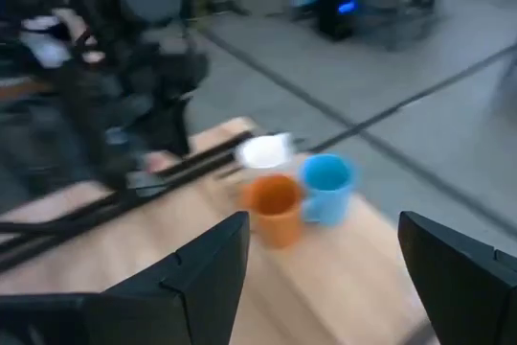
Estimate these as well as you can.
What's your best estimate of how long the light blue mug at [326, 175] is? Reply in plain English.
Based on the photo, the length of the light blue mug at [326, 175] is estimated at 11.8cm.
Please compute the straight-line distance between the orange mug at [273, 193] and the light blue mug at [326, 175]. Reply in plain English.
The actual distance between the orange mug at [273, 193] and the light blue mug at [326, 175] is close to 9.6cm.
